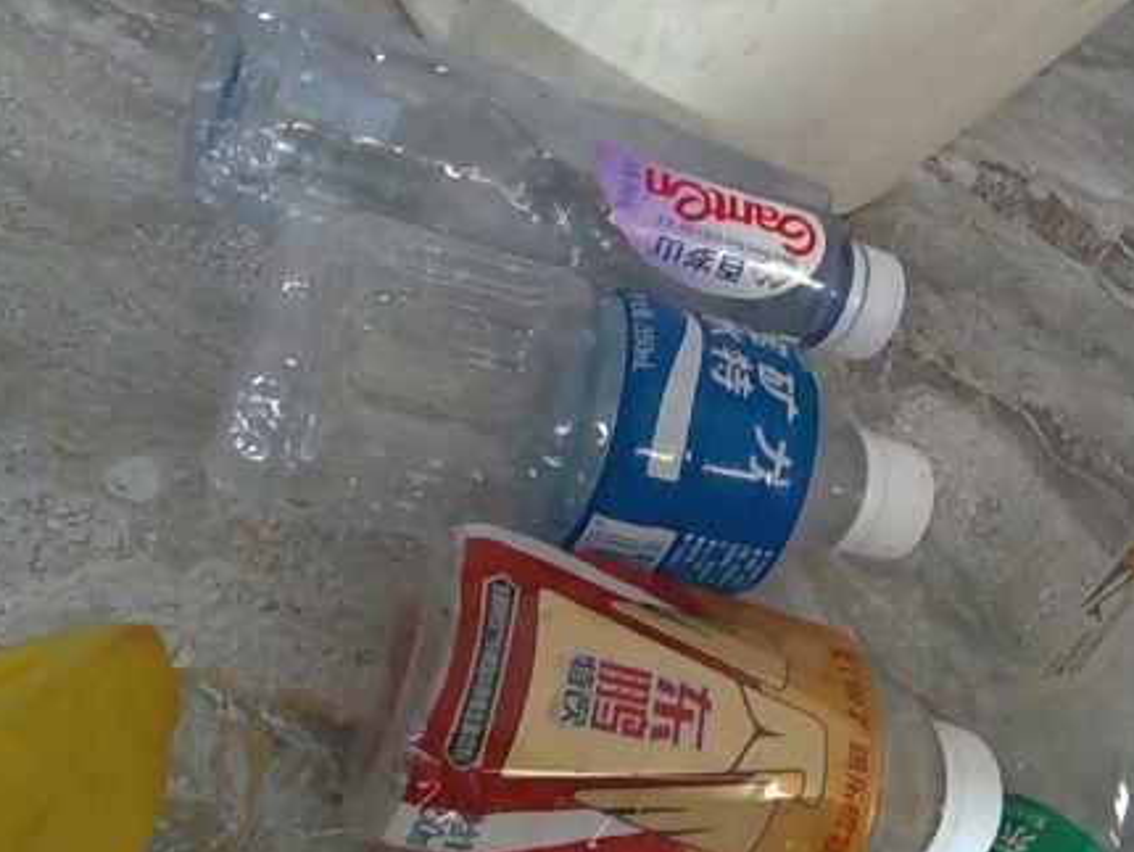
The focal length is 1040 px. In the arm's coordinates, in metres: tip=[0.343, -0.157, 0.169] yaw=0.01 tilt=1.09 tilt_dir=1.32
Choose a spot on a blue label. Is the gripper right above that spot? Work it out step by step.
Blue label: at (702, 484)
Where the gripper would land: (429, 800)
Error right in the image ≈ 0.048 m
Error up in the image ≈ 0.061 m
Image right, in the arm's axes = (cos(yaw), sin(yaw)) = (cos(0.01), sin(0.01)) = (1.000, 0.010)
Image up, in the arm's axes = (-sin(yaw), cos(yaw)) = (-0.010, 1.000)
Move = error right * image right + error up * image up = 0.048 * (1.000, 0.010) + 0.061 * (-0.010, 1.000) = (0.047, 0.061) m
Goal = tip + move = (0.343, -0.157) + (0.047, 0.061) = (0.390, -0.096) m
Distance to move = sqrt(0.047^2 + 0.061^2) = 0.077 m
Lined up (within 0.02 m)? 0.077 >= 0.02, so no
